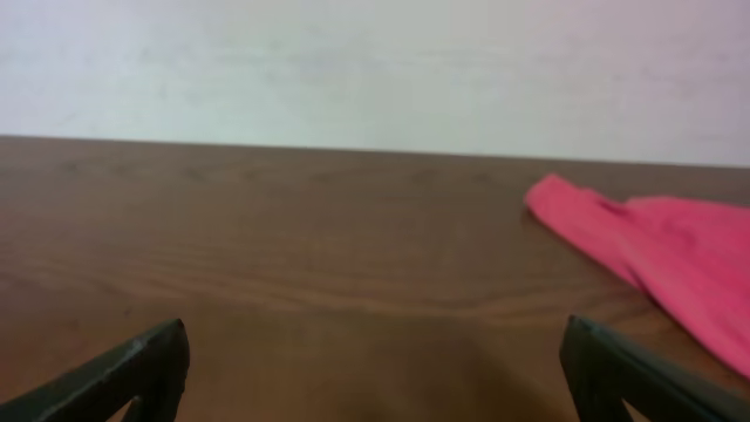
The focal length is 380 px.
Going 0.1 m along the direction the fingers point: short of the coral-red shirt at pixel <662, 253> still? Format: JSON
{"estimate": true}
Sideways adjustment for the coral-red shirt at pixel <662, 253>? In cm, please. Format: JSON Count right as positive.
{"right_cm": 27.9}
